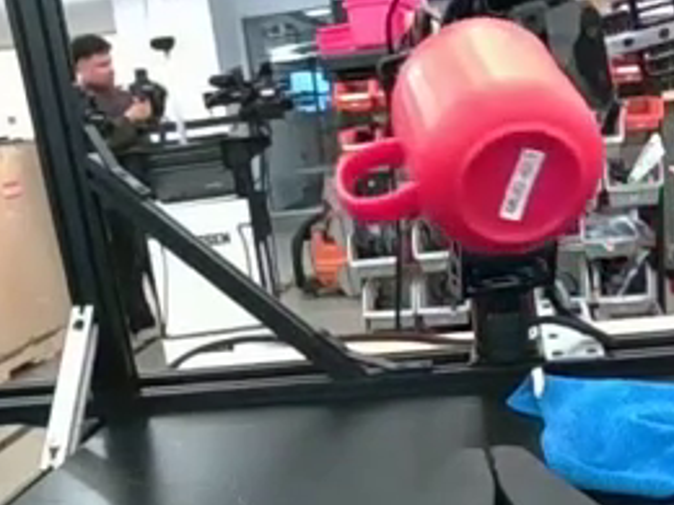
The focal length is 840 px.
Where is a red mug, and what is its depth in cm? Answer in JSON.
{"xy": [493, 143], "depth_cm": 34.2}
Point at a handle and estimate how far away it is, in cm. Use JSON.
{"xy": [395, 205], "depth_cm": 38.4}
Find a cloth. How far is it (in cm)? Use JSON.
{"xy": [644, 438], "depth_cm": 56.6}
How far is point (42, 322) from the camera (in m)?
3.77
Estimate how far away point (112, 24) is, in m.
4.38
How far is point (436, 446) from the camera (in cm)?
63.8
